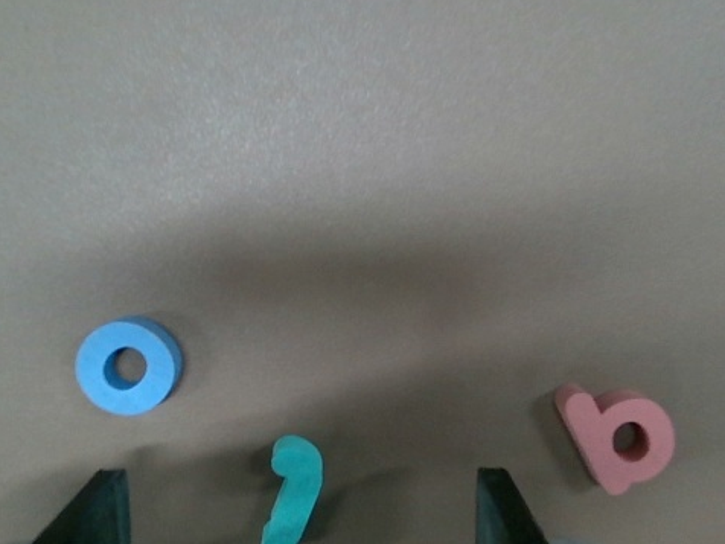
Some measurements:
The teal hooked stick near <291, 497> sits 158 mm from the camera.
The point at <128, 134> sits 149 mm from the camera.
The point at <622, 450> sits 172 mm from the camera.
The point at <498, 462> sits 169 mm from the camera.
The point at <79, 416> sits 157 mm from the camera.
The point at <553, 451> sits 170 mm from the camera.
In this image, the depth of the point at <238, 282> is roughly 156 mm.
